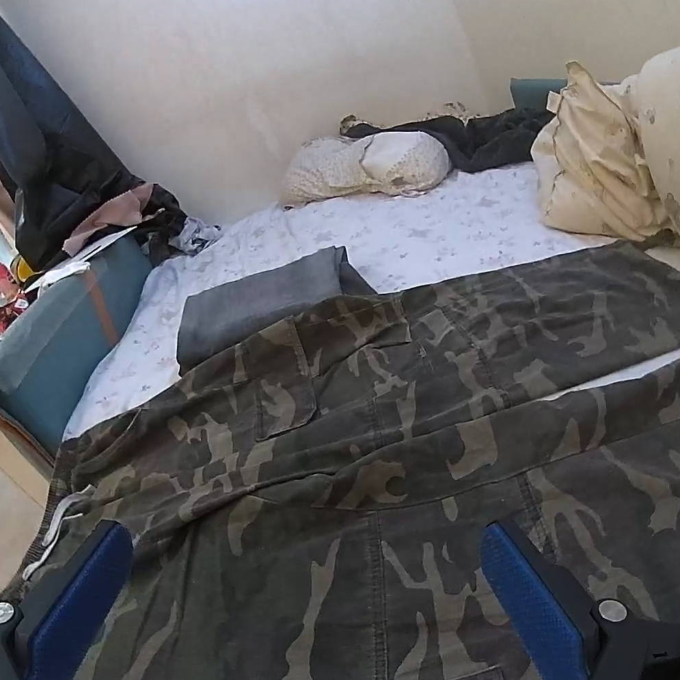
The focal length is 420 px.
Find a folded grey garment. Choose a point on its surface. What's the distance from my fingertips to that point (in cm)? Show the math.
Where the fingertips would meet: pixel (309, 518), depth ~ 12.9 cm
Folded grey garment: pixel (255, 297), depth ~ 63.3 cm
Ahead = object depth - fingertip depth = 63.3 - 12.9 = 50.4 cm
Right of the fingertips ~ -7.9 cm
Down from the fingertips ~ -19.8 cm
Total distance = sqrt(ahead**2 + right**2 + down**2) = sqrt(50.4**2 + (-7.9)**2 + (-19.8)**2) = 54.7 cm
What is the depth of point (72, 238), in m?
0.959
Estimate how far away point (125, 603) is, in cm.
34.9
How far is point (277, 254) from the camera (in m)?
0.991
